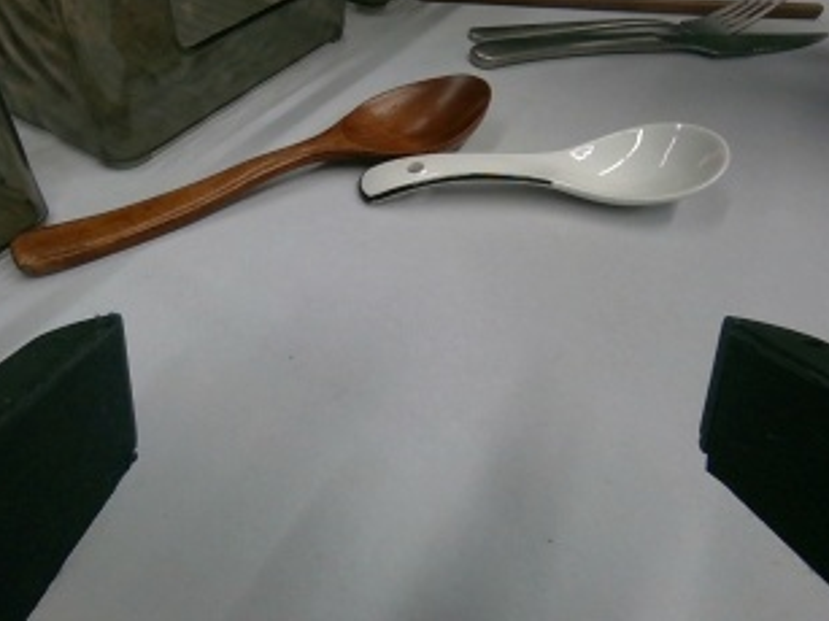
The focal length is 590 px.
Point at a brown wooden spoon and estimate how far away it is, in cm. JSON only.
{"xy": [417, 120], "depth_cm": 22.7}
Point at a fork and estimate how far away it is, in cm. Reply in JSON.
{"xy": [749, 9], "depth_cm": 34.0}
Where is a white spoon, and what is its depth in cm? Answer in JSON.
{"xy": [652, 163], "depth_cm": 22.0}
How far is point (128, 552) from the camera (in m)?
0.128
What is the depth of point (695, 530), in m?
0.141
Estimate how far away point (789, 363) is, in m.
0.070
